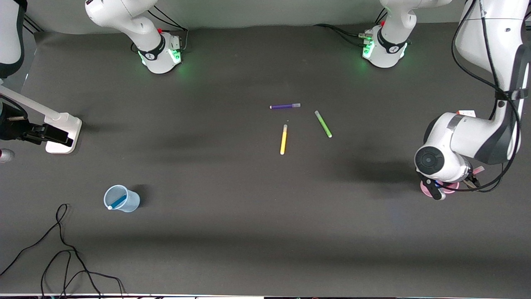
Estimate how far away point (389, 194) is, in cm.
102.8
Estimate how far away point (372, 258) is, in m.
0.956
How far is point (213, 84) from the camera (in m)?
1.236
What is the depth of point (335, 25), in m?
1.311
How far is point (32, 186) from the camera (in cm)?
110.8
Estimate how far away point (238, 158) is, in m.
1.109
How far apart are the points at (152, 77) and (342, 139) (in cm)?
90.8
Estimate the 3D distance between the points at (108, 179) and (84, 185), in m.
0.101
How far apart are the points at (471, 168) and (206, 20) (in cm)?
124.3
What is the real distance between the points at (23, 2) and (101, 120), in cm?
76.1
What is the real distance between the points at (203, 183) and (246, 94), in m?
0.435
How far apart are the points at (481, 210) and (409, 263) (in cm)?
34.1
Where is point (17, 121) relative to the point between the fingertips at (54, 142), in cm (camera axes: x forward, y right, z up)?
-13.7, 2.6, 4.1
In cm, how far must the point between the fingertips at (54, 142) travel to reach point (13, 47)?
31.5
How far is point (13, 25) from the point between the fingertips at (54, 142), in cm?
32.9
